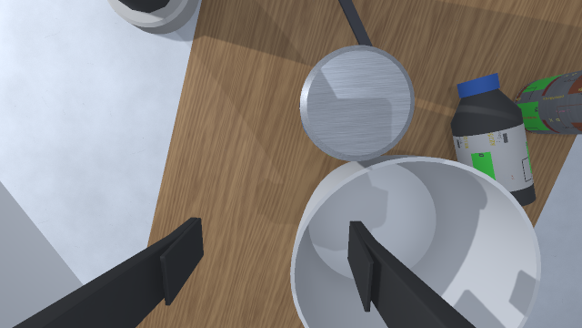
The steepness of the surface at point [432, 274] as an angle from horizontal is 81 deg.
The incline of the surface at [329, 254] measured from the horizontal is 0 deg.
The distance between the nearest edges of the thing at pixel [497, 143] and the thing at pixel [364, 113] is 8 centimetres.
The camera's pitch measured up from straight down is 8 deg.
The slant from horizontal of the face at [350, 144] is 0 deg.
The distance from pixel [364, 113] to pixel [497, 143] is 15 centimetres.
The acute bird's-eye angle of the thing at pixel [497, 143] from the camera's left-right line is 74 deg.
